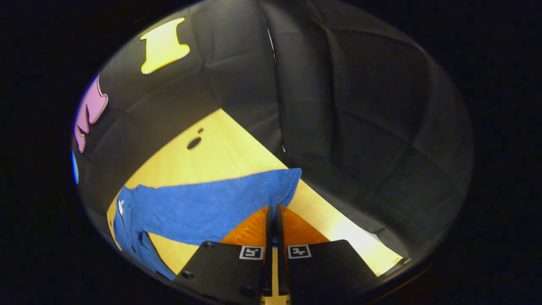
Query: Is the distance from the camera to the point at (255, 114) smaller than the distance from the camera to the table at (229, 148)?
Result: no
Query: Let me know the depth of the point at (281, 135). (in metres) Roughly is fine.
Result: 0.78
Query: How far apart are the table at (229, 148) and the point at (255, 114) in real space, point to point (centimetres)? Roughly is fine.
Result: 36
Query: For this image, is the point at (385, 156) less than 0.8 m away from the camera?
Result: yes
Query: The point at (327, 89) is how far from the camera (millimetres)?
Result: 369
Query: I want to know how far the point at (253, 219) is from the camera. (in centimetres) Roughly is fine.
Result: 10
